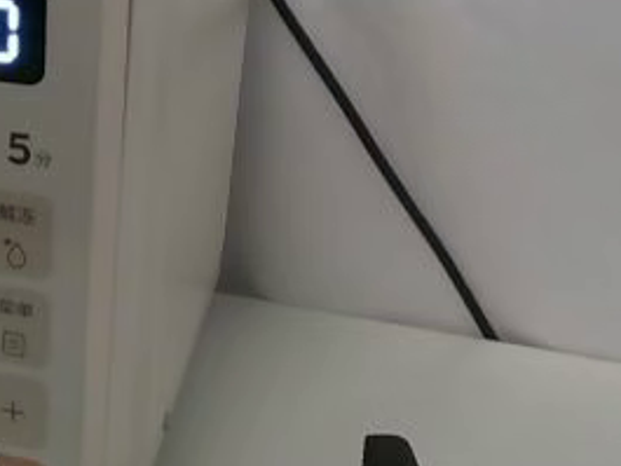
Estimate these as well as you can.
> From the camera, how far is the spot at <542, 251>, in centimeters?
I'd say 53.5 centimeters.
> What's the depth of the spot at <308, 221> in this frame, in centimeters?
54.7 centimeters or so.
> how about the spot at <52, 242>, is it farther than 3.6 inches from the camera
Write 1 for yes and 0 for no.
1
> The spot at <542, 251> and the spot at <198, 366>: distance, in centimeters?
Close to 19.9 centimeters.
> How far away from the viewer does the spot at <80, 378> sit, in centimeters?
It's roughly 23.8 centimeters from the lens.
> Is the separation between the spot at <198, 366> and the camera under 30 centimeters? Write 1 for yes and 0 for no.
0
